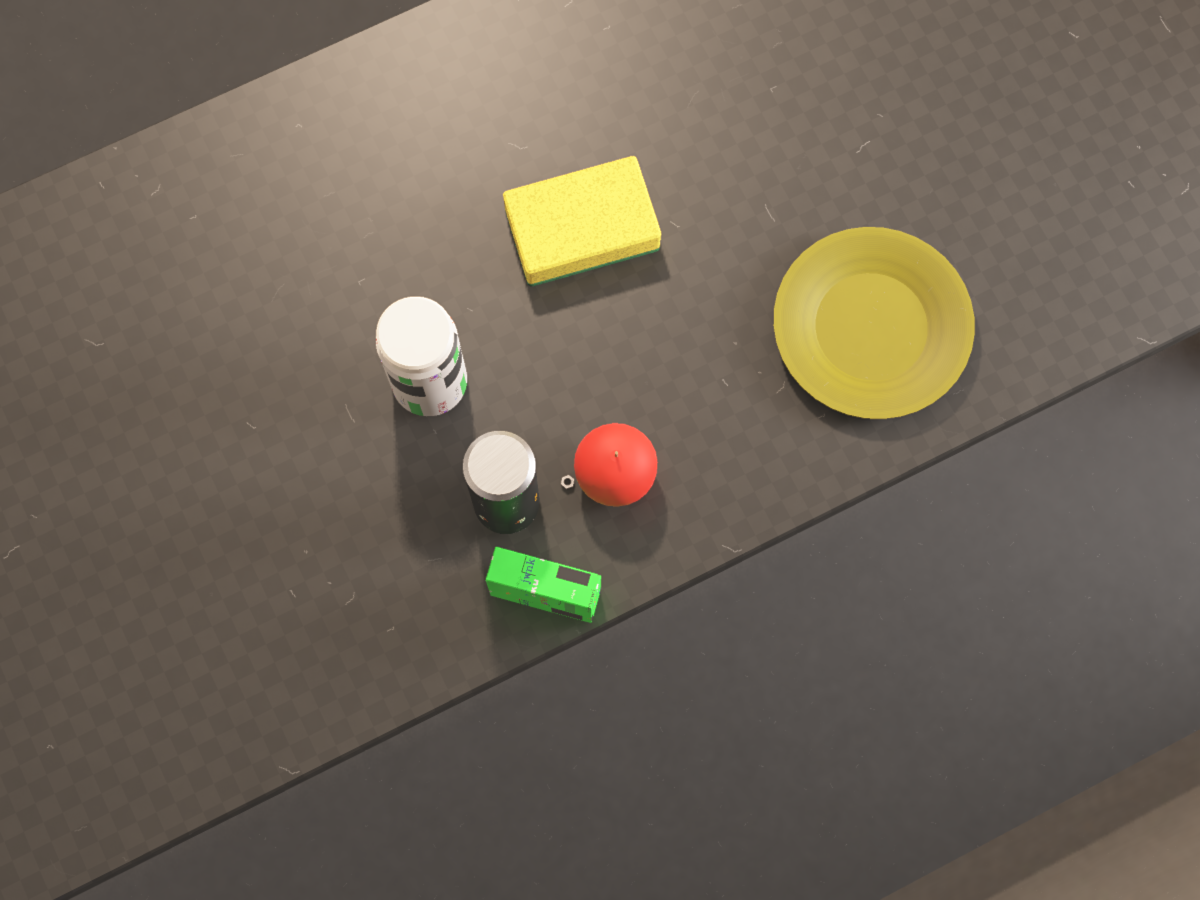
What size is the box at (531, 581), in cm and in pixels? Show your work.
Physical size ~ 8.5 cm
Endpoints: (489, 570), (597, 599)
Apparent size = sqrt((597 - 489)**2 + (599 - 570)**2) = 112 px
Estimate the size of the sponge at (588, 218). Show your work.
Physical size ~ 11.6 cm
Endpoints: (514, 240), (650, 201)
Apparent size = sqrt((650 - 514)**2 + (240 - 201)**2) = 141 px
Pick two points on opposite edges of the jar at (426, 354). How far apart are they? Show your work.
Physical size ~ 5.9 cm
Endpoints: (385, 370), (458, 342)
Apparent size = sqrt((458 - 385)**2 + (370 - 342)**2) = 78 px
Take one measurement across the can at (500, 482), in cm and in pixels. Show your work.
Physical size ~ 5.0 cm
Endpoints: (469, 490), (536, 474)
Apparent size = sqrt((536 - 469)**2 + (490 - 474)**2) = 69 px
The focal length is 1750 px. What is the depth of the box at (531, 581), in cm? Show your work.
Depth = focal length * physical size / apparent size = 1750 * 8.5 / 112 = 132.8 cm
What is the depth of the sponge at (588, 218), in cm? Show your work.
Depth = focal length * physical size / apparent size = 1750 * 11.6 / 141 = 144.0 cm
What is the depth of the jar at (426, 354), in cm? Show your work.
Depth = focal length * physical size / apparent size = 1750 * 5.9 / 78 = 132.4 cm
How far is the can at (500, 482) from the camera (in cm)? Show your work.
Depth = focal length * physical size / apparent size = 1750 * 5.0 / 69 = 126.8 cm
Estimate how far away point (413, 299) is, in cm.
131.5
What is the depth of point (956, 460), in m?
2.394
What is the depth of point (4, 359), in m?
1.440
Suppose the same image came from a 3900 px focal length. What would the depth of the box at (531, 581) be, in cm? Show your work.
Depth = focal length * physical size / apparent size = 3900 * 8.5 / 112 = 296.0 cm
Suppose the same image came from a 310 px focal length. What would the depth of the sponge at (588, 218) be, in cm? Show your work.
Depth = focal length * physical size / apparent size = 310 * 11.6 / 141 = 25.5 cm
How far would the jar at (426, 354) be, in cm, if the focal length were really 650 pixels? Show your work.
Depth = focal length * physical size / apparent size = 650 * 5.9 / 78 = 49.2 cm
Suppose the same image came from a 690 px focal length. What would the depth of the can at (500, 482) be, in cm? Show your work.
Depth = focal length * physical size / apparent size = 690 * 5.0 / 69 = 50.0 cm
